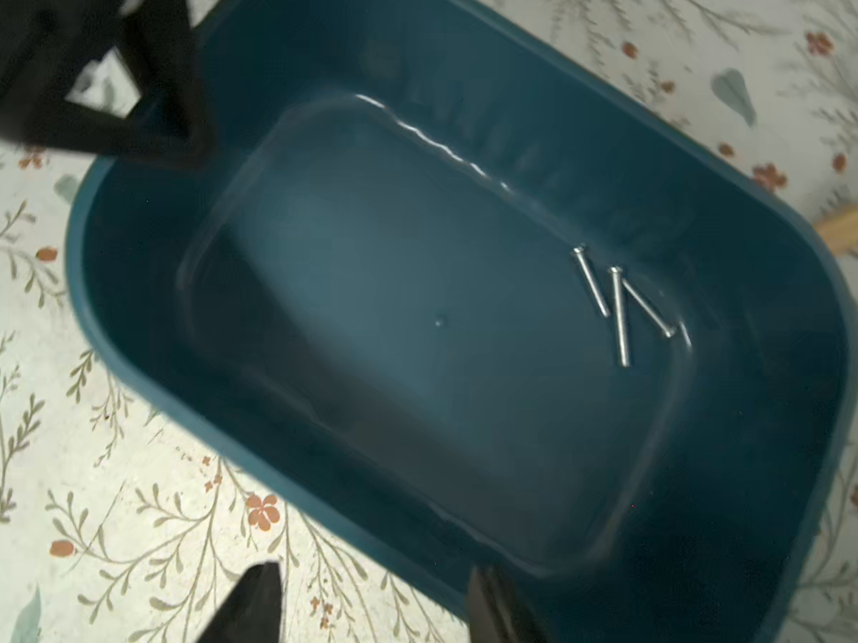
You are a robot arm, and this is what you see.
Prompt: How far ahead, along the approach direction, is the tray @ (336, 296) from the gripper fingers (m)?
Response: 0.139 m.

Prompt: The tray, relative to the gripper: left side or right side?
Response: Left.

